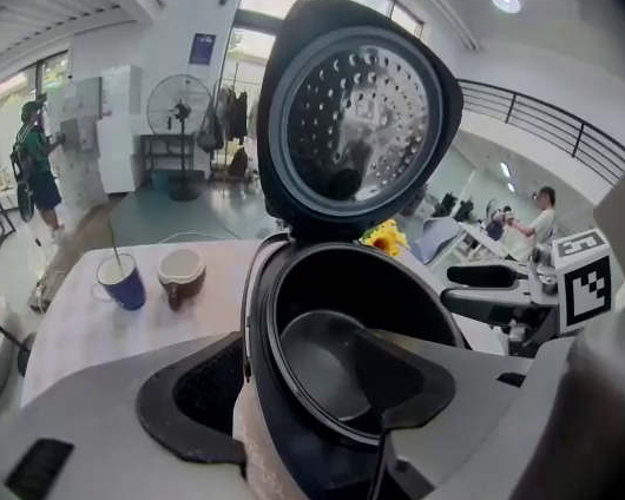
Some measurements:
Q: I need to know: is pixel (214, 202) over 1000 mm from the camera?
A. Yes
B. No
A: A
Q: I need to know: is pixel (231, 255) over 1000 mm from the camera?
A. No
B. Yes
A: A
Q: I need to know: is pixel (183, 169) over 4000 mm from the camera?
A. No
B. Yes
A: A
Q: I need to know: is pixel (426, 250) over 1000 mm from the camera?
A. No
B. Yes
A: B
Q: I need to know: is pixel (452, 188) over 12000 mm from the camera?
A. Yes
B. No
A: B
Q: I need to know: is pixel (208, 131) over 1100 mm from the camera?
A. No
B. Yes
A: B
